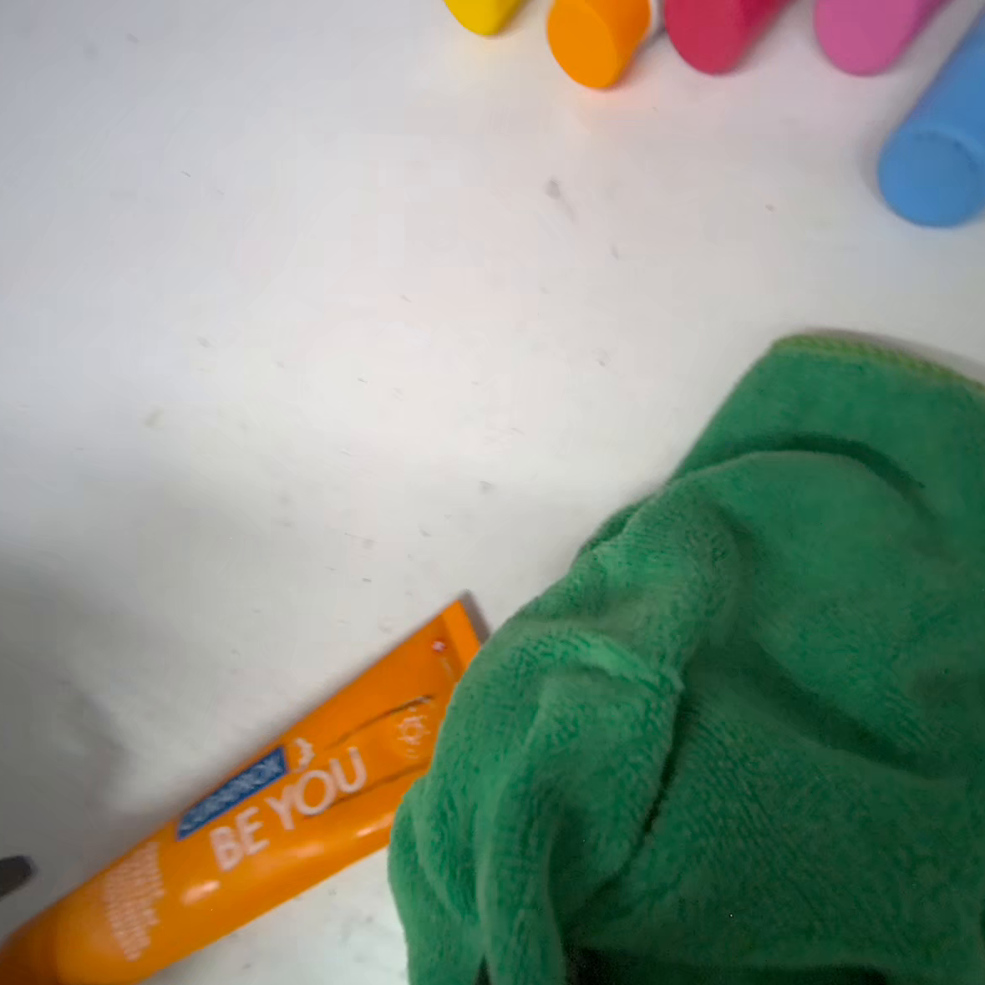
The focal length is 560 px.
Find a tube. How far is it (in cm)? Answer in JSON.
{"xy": [301, 809], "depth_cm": 13.9}
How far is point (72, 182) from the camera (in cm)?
23.9
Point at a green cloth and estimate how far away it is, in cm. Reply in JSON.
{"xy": [880, 736], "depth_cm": 9.1}
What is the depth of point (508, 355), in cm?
16.7
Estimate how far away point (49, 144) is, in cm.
24.9
